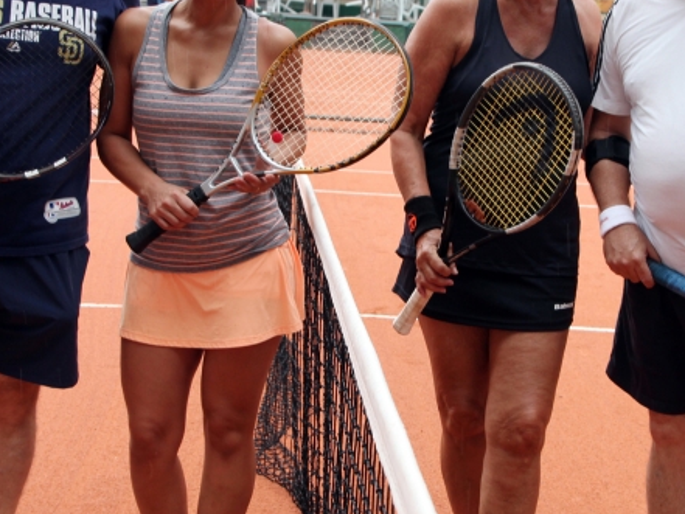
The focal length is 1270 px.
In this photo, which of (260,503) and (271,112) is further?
(260,503)

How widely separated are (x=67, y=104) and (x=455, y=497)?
1567 millimetres

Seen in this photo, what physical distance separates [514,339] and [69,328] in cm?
119

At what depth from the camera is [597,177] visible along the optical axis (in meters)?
3.47

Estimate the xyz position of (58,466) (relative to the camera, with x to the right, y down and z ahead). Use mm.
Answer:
(-1038, 768, 4739)

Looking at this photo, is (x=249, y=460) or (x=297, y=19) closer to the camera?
(x=249, y=460)

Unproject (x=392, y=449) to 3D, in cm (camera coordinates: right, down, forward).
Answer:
(9, 33, 218)

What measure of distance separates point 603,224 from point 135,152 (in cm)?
126

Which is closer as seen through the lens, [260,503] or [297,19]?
[260,503]

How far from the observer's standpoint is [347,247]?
28.8 feet

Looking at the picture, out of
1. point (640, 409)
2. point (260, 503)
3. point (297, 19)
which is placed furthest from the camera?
point (297, 19)

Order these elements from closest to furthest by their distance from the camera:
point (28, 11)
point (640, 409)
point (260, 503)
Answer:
point (28, 11) → point (260, 503) → point (640, 409)

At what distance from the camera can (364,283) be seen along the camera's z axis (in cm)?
772

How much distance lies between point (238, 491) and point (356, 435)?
706 millimetres

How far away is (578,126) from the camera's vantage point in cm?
321

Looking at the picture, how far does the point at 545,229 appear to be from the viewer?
3.44m

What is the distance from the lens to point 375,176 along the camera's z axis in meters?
12.3

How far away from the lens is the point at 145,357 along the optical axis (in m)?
3.38

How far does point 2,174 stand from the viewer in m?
3.25

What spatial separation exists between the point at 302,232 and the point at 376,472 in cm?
197

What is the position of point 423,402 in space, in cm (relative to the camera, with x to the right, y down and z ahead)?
(36, 64, 558)

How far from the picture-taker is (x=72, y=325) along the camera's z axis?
346 centimetres

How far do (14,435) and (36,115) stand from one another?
2.92 feet
